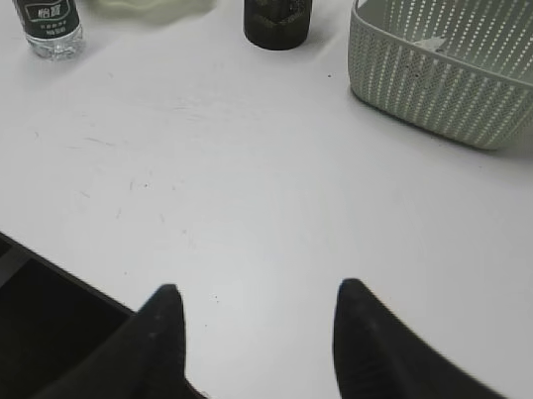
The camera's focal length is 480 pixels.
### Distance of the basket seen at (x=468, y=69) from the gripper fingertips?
about 362 mm

